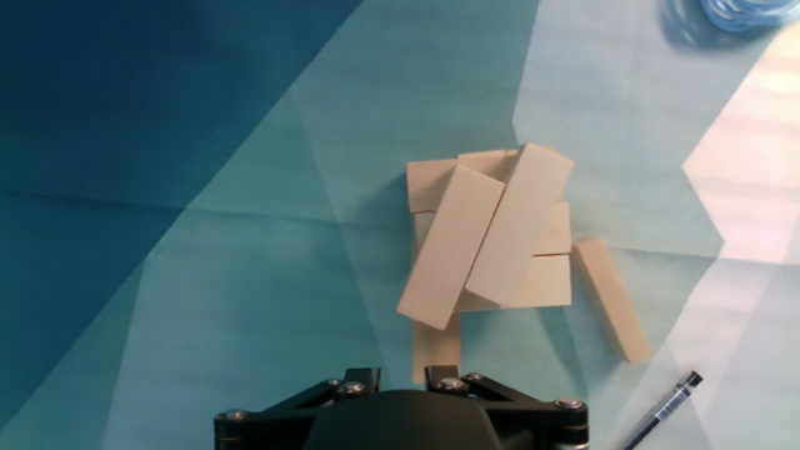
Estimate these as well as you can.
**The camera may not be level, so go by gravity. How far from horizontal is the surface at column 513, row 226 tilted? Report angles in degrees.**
0

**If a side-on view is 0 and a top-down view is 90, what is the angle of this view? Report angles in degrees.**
89

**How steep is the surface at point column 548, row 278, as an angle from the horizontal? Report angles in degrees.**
5

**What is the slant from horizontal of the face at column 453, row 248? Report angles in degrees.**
1

